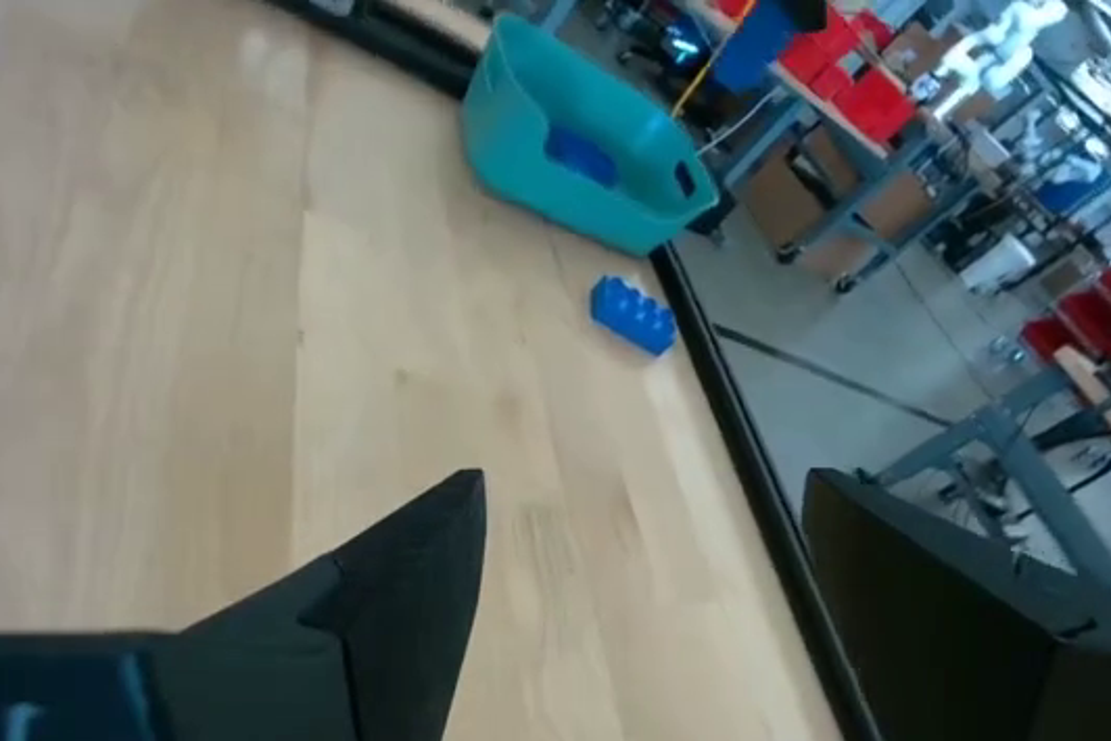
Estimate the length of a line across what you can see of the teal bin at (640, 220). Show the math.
True size ~ 19.5 cm
Edges: (470, 81), (690, 220)
Size in pixels = sqrt((690 - 470)**2 + (220 - 81)**2) = 260 px
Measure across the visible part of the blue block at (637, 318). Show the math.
True size ~ 6.8 cm
Edges: (591, 290), (674, 340)
Size in pixels = sqrt((674 - 591)**2 + (340 - 290)**2) = 97 px
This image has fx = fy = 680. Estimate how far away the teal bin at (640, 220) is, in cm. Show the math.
Depth = focal length * true size / size in pixels = 680 * 19.5 / 260 = 51.0 cm
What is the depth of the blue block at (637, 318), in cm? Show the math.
Depth = focal length * true size / size in pixels = 680 * 6.8 / 97 = 47.7 cm
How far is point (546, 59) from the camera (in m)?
0.53
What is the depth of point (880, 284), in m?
4.64
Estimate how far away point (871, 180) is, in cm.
330.8
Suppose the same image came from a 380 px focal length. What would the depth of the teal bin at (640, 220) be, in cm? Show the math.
Depth = focal length * true size / size in pixels = 380 * 19.5 / 260 = 28.5 cm
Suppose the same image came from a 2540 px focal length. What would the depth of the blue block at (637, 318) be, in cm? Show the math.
Depth = focal length * true size / size in pixels = 2540 * 6.8 / 97 = 178.1 cm
